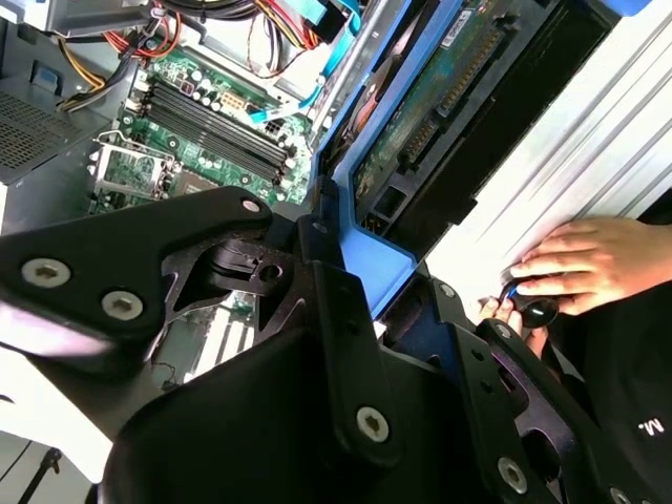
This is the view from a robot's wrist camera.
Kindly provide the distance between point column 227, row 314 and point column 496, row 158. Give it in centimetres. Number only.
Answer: 42.7
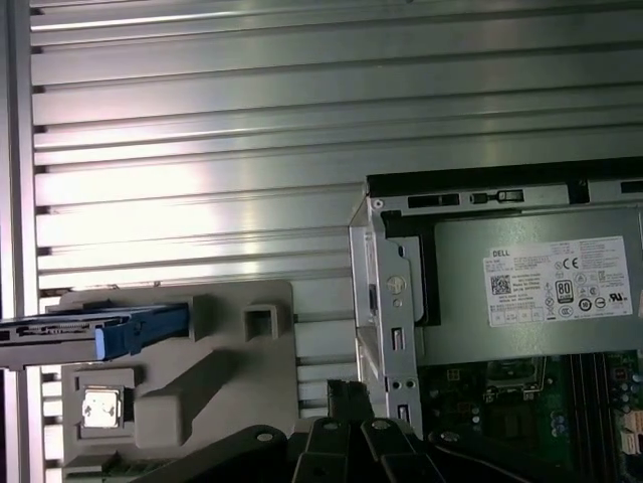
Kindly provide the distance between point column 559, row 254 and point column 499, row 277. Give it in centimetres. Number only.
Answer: 3.5
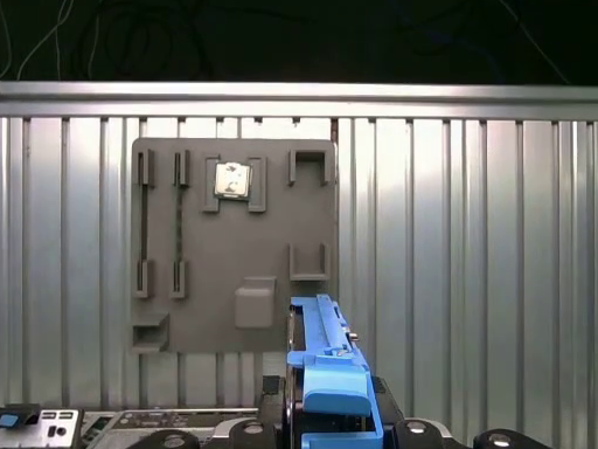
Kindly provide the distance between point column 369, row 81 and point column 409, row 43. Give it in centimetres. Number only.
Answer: 15.9
